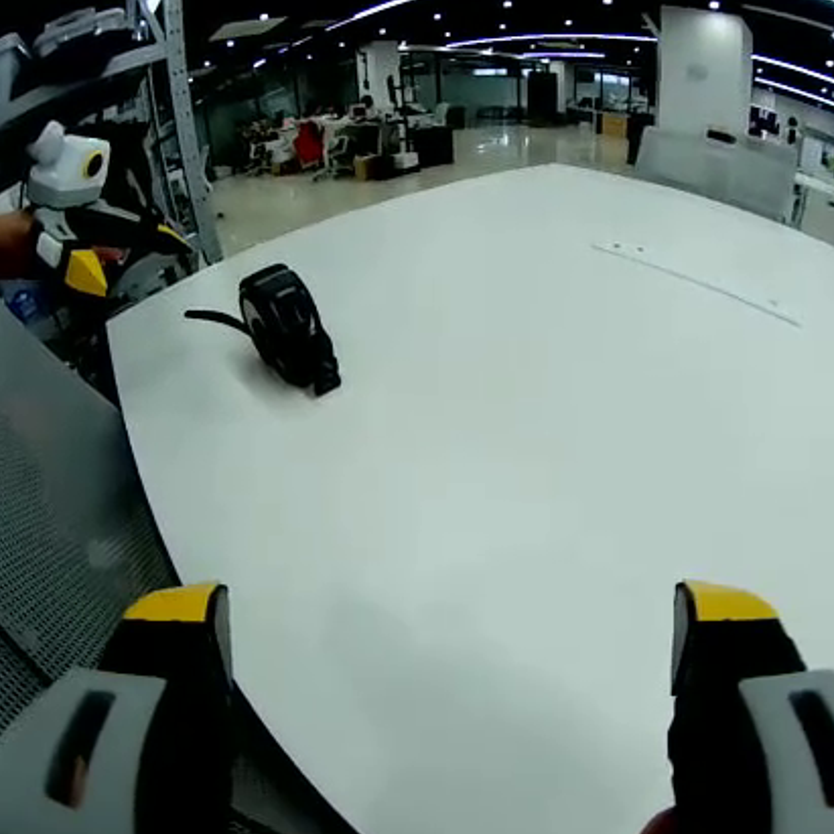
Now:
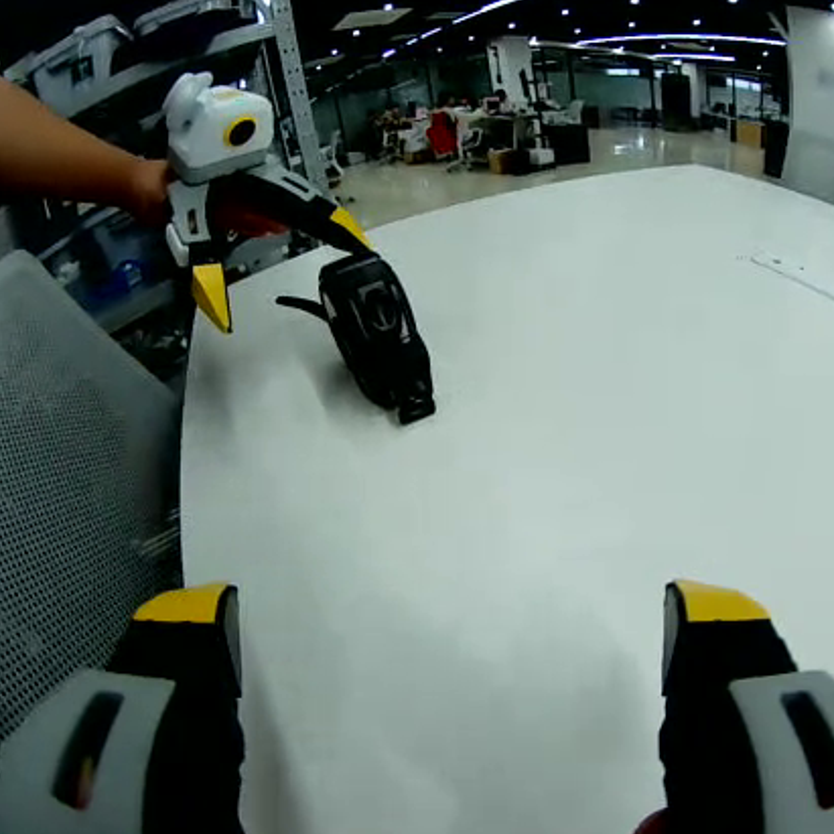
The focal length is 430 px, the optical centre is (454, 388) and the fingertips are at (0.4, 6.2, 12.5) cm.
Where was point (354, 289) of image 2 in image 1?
[273, 294]
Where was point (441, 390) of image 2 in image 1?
[344, 369]
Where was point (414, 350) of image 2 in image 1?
[320, 338]
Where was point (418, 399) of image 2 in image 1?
[327, 376]
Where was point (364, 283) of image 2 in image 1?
[280, 289]
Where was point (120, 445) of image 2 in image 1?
[77, 444]
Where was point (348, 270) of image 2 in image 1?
[265, 281]
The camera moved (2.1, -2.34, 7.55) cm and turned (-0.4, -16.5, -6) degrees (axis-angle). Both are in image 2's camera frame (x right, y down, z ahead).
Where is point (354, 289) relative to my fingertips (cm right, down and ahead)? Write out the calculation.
Same point in image 1: (273, 294)
Lens distortion: too large to triangulate
Depth ≈ 24.6 cm
Right of the camera ≈ -6.0 cm
Down from the camera ≈ -5.9 cm
From the fingertips = (right, down, depth) - fingertips = (-6.0, -5.9, 24.6) - (0.4, 6.2, 12.5) = (-6.4, -12.1, 12.1) cm
Between the fingers? no
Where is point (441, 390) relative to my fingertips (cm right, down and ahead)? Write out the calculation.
Same point in image 1: (344, 369)
Lens distortion: too large to triangulate
Depth ≈ 27.6 cm
Right of the camera = (x - centre x) * depth / focal length = (441 - 454) * 27.6 / 430 = -0.8 cm
Down from the camera = (y - centre y) * depth / focal length = (390 - 388) * 27.6 / 430 = 0.1 cm
From the fingertips = (right, down, depth) - fingertips = (-0.8, 0.1, 27.6) - (0.4, 6.2, 12.5) = (-1.2, -6.1, 15.1) cm
Between the fingers? no
